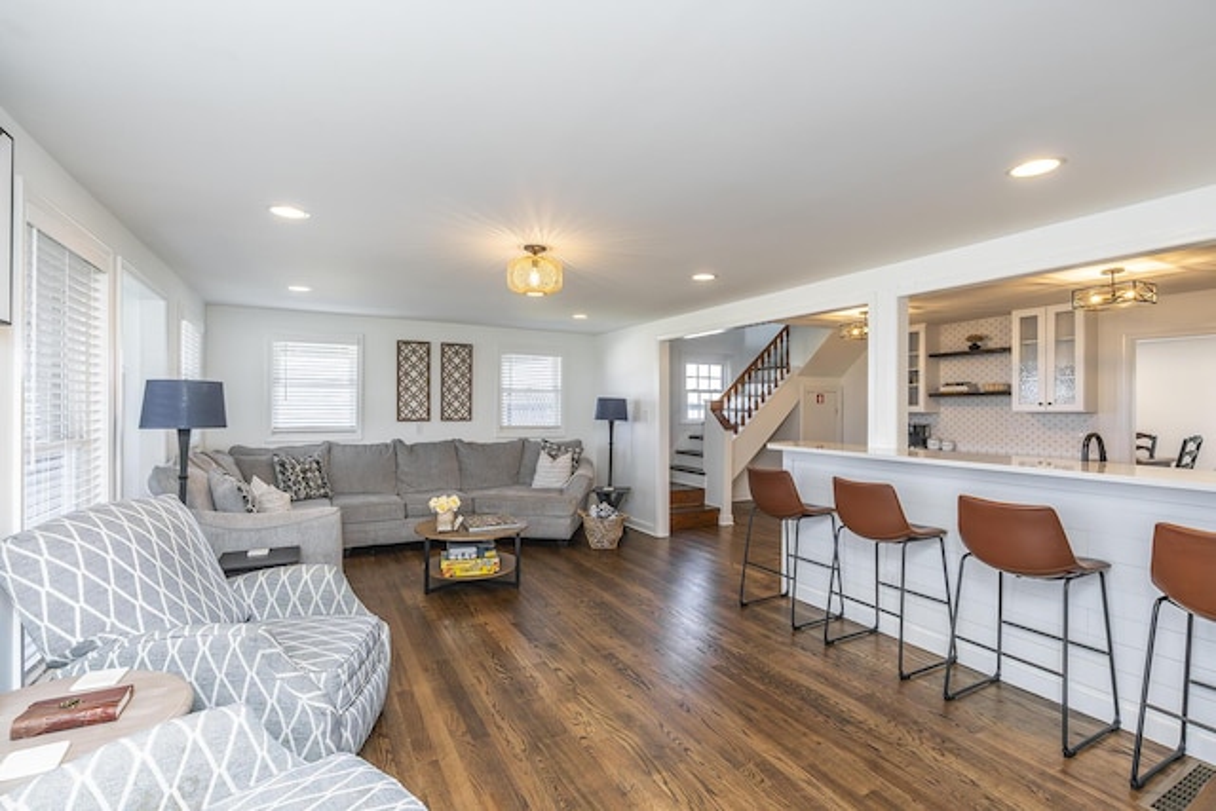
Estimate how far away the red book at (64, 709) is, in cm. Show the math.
Endpoints: (11, 723), (131, 699)
Physical size: about 29.3 cm
Apparent size = sqrt((131 - 11)^2 + (723 - 699)^2) = 122 px
Focal length: about 600 px
Distance = focal length * physical size / apparent size = 600 * 29.3 / 122 = 144.1 cm
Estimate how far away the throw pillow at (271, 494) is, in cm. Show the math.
Endpoints: (249, 487), (291, 508)
Physical size: about 36.4 cm
Apparent size = sqrt((291 - 249)^2 + (508 - 487)^2) = 47 px
Distance = focal length * physical size / apparent size = 600 * 36.4 / 47 = 464.7 cm
